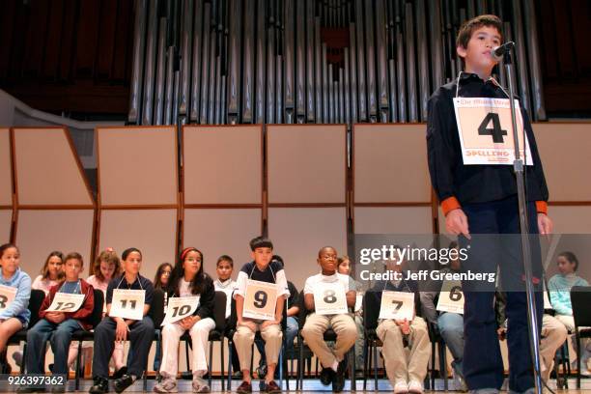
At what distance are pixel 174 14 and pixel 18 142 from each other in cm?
309

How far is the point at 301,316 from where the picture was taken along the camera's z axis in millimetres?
5426

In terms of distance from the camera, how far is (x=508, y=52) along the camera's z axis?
2459 mm

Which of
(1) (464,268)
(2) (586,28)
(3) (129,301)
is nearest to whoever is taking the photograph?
(1) (464,268)

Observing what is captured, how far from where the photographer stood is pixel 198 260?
542 cm

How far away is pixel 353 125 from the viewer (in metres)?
7.21

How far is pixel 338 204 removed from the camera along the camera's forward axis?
7.41 metres

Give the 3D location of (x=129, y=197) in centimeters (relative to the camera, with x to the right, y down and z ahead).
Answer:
(-190, 1, 741)

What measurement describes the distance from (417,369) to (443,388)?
63cm

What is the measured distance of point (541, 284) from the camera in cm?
226

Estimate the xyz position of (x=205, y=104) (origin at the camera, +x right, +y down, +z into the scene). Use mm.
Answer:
(-1199, -1225, 8586)

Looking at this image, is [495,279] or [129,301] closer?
[495,279]

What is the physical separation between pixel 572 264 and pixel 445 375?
2.83m

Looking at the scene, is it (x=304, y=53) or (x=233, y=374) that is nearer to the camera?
(x=233, y=374)

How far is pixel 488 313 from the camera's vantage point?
7.59 feet

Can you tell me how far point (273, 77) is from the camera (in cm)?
875

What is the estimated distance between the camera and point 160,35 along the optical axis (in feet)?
29.4

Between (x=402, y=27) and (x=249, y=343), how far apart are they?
570cm

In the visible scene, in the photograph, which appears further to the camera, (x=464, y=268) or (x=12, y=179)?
(x=12, y=179)

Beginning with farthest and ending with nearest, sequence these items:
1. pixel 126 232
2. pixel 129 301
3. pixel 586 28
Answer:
pixel 586 28
pixel 126 232
pixel 129 301

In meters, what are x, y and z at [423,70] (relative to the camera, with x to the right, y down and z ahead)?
(1.71, -1.68, 8.62)

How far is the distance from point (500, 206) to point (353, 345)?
2921mm

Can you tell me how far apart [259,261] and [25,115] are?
4.88 m
